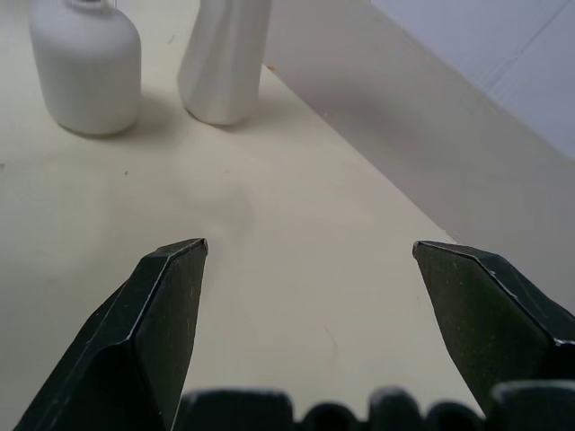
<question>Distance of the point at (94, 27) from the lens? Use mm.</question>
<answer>Around 227 millimeters</answer>
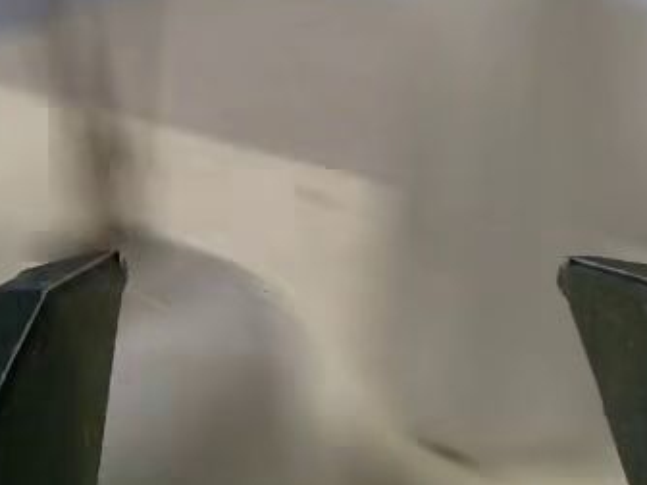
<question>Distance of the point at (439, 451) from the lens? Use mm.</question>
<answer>Around 225 millimeters</answer>
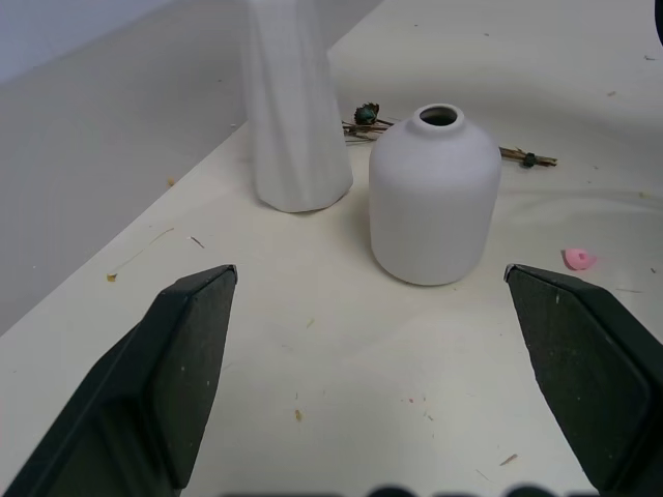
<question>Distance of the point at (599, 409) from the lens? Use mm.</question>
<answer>Around 69 millimeters</answer>
